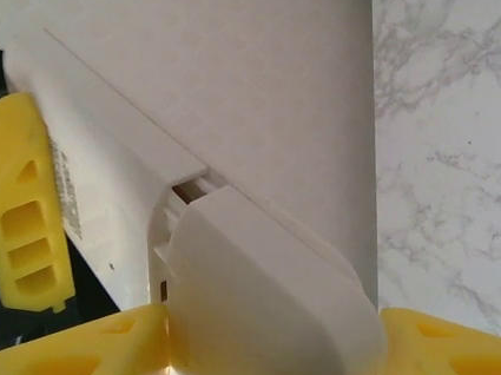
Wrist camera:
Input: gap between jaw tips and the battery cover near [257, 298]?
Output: 1.2in.
